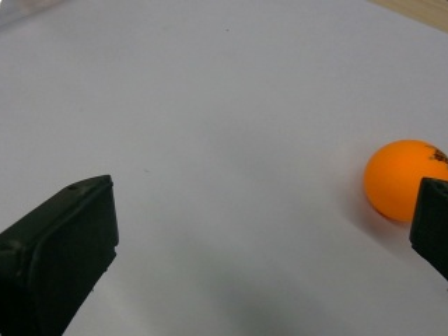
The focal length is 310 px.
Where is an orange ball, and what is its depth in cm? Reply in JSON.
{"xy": [408, 161], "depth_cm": 13.5}
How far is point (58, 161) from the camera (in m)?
0.17
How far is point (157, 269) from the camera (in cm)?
14.5
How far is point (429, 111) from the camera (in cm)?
19.8
